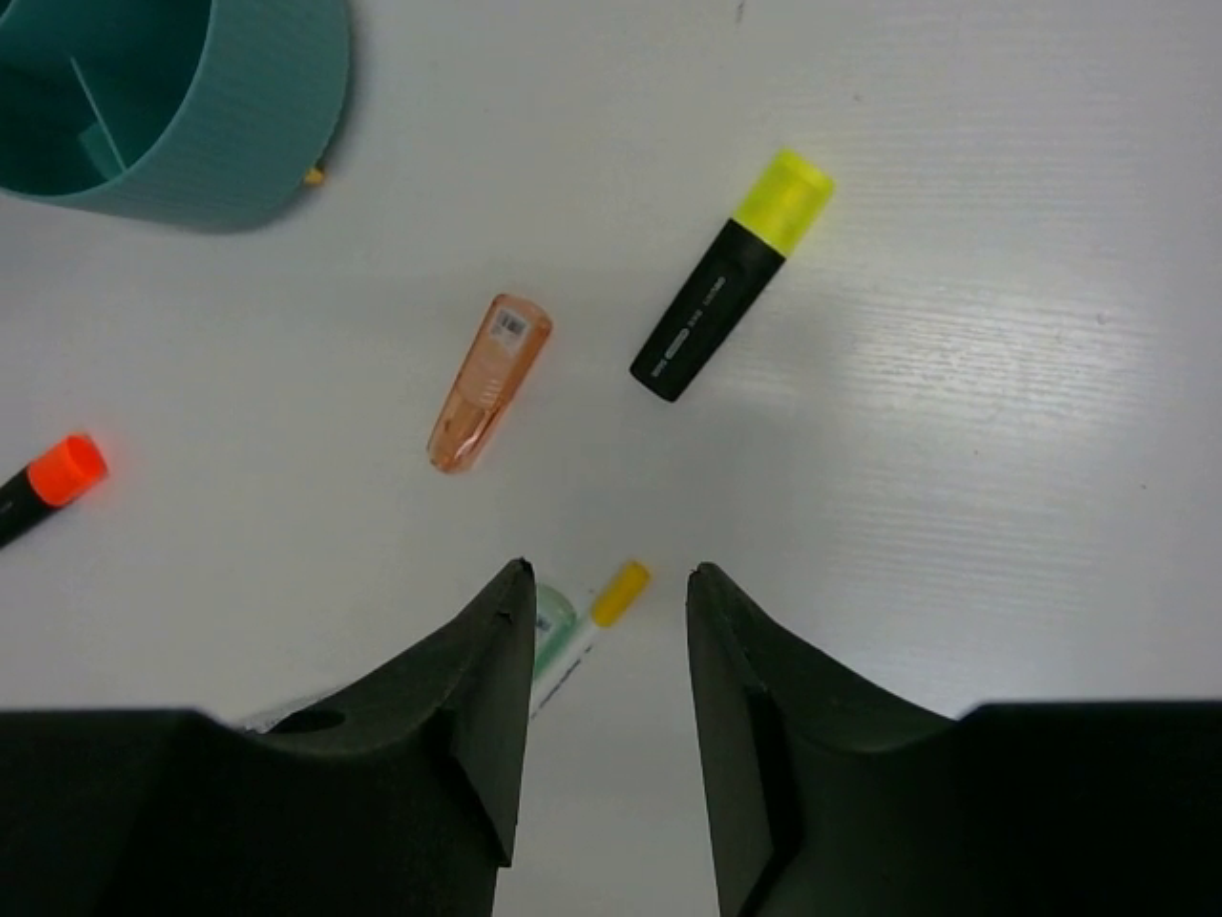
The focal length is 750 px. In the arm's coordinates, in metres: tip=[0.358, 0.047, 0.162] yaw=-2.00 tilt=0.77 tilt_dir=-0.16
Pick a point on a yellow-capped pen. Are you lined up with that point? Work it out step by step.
Yellow-capped pen: at (615, 598)
Where the gripper would land if lowered vertically: (720, 469)
Offset right in the image ≈ -0.046 m
Offset up in the image ≈ -0.058 m
Image right, in the arm's axes = (cos(yaw), sin(yaw)) = (cos(-2.00), sin(-2.00)) = (-0.416, -0.909)
Image up, in the arm's axes = (-sin(yaw), cos(yaw)) = (0.909, -0.416)
Move = offset right × image right + offset up × image up = -0.046 × (-0.416, -0.909) + (-0.058) × (0.909, -0.416) = (-0.034, 0.066) m
New position = tip + move = (0.358, 0.047) + (-0.034, 0.066) = (0.324, 0.113) m
Distance to move = √((-0.034)² + 0.066²) = 0.074 m
Lined up (within 0.02 m)? 0.074 ≥ 0.02, so no
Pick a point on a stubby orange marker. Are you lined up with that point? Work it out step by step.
Stubby orange marker: at (491, 383)
Where the gripper would land if lowered vertically: (720, 469)
Offset right in the image ≈ -0.097 m
Offset up in the image ≈ 0.037 m
Image right, in the arm's axes = (cos(yaw), sin(yaw)) = (cos(-2.00), sin(-2.00)) = (-0.416, -0.909)
Image up, in the arm's axes = (-sin(yaw), cos(yaw)) = (0.909, -0.416)
Move = offset right × image right + offset up × image up = -0.097 × (-0.416, -0.909) + 0.037 × (0.909, -0.416) = (0.074, 0.073) m
New position = tip + move = (0.358, 0.047) + (0.074, 0.073) = (0.432, 0.120) m
Distance to move = √(0.074² + 0.073²) = 0.104 m
Lined up (within 0.02 m)? 0.104 ≥ 0.02, so no
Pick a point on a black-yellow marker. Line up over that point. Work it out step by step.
Black-yellow marker: at (730, 277)
Where the gripper would land if lowered vertically: (720, 469)
Offset right in the image ≈ 0.004 m
Offset up in the image ≈ 0.077 m
Image right, in the arm's axes = (cos(yaw), sin(yaw)) = (cos(-2.00), sin(-2.00)) = (-0.416, -0.909)
Image up, in the arm's axes = (-sin(yaw), cos(yaw)) = (0.909, -0.416)
Move = offset right × image right + offset up × image up = 0.004 × (-0.416, -0.909) + 0.077 × (0.909, -0.416) = (0.068, -0.036) m
New position = tip + move = (0.358, 0.047) + (0.068, -0.036) = (0.426, 0.011) m
Distance to move = √(0.068² + (-0.036)²) = 0.077 m
Lined up before moving (within 0.02 m)? 0.077 ≥ 0.02, so no
